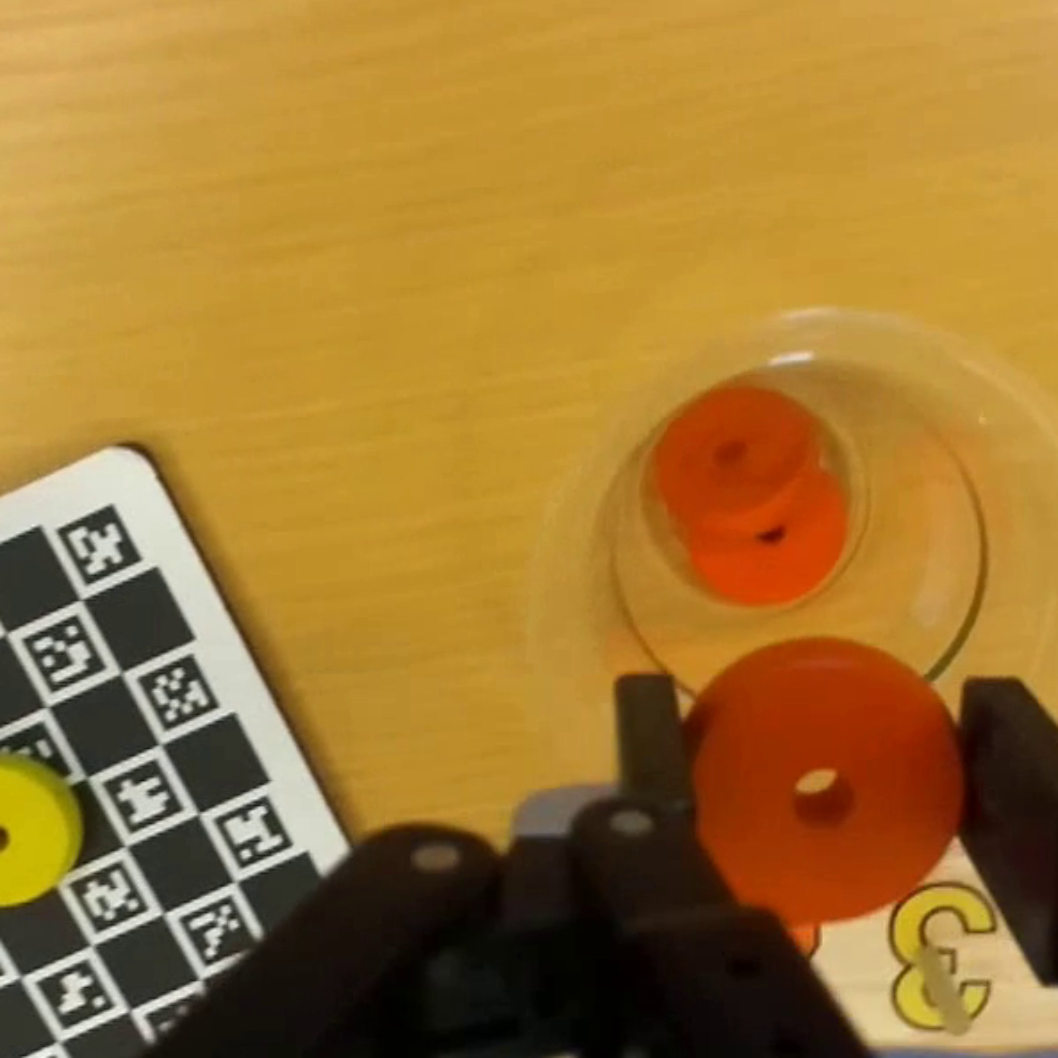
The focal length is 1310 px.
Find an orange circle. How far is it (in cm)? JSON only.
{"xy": [735, 452], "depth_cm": 29.2}
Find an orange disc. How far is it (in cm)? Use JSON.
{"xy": [816, 723], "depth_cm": 16.3}
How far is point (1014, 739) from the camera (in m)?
0.15
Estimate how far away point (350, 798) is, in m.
0.33
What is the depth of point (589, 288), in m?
0.30
